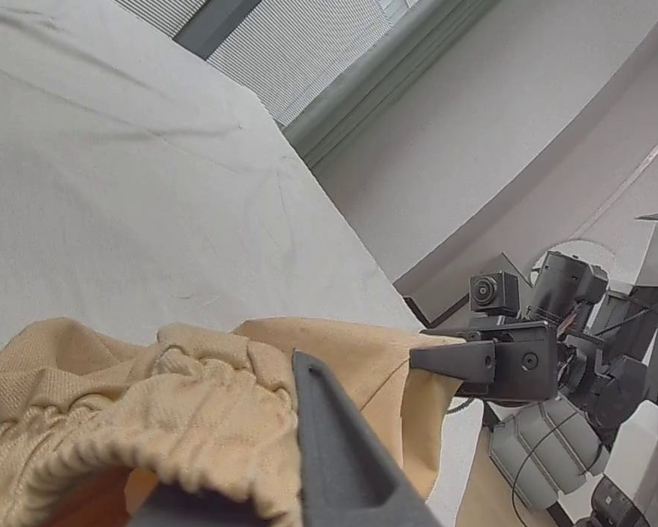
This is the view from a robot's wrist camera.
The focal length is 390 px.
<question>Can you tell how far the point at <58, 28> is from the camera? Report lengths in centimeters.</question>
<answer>Roughly 49.6 cm.</answer>
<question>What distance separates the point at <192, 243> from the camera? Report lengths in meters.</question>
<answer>Roughly 0.503 m.</answer>
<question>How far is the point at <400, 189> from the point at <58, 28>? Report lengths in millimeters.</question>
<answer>Roughly 1796 mm.</answer>
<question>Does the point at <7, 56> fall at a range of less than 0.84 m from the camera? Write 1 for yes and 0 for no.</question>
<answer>1</answer>
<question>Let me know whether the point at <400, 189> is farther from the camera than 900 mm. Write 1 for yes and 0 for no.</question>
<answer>1</answer>
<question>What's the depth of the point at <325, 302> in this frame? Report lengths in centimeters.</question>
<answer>Roughly 73.3 cm.</answer>
